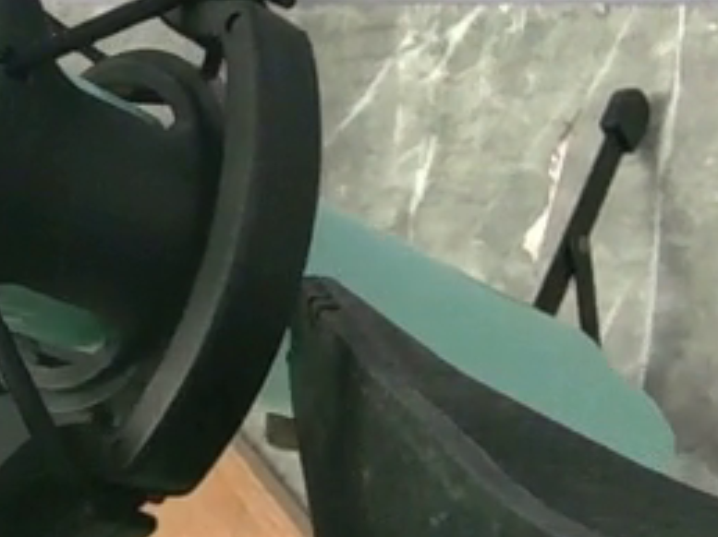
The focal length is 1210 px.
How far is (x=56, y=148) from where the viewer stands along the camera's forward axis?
0.141 m

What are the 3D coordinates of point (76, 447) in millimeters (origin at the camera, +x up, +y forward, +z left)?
(-23, 154, 36)

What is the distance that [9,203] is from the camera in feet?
0.455

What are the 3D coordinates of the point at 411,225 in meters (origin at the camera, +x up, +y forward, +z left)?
(0.018, 0.498, -0.019)

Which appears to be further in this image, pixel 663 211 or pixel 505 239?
pixel 505 239

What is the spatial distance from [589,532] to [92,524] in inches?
3.58

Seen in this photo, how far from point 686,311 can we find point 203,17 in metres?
0.288

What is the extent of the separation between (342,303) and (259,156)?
0.088 ft

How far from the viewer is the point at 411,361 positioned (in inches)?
4.48

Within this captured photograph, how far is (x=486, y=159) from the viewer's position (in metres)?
0.483

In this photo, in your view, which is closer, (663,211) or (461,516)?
(461,516)

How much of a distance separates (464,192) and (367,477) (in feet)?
1.242

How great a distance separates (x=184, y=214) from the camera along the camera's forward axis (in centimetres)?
15.3

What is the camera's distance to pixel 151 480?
0.497ft

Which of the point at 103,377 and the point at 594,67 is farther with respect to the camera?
the point at 594,67

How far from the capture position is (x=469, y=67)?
49.8 centimetres

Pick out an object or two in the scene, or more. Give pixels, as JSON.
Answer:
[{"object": "black ring mount", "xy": [209, 178]}]

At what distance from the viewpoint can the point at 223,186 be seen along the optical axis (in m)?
0.152
